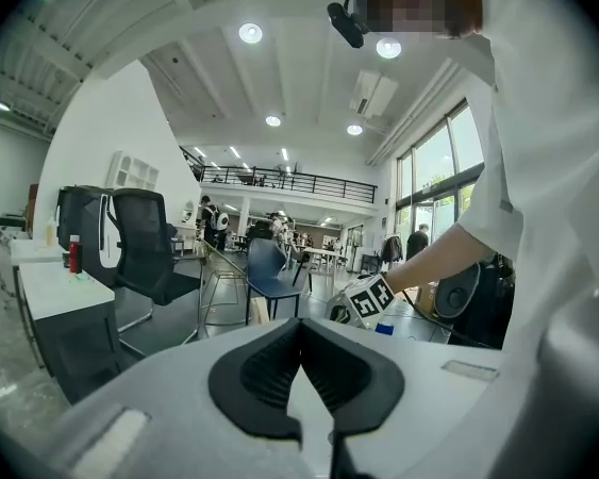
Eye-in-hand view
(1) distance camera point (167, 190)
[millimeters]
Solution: 2934 millimeters
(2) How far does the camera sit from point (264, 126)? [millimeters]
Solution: 5118 millimeters
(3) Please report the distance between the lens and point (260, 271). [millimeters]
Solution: 1488 millimeters
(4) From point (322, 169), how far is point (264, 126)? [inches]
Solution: 109.1 inches
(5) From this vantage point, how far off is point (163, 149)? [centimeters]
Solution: 245.6 centimeters
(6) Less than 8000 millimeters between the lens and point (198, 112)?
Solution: Yes
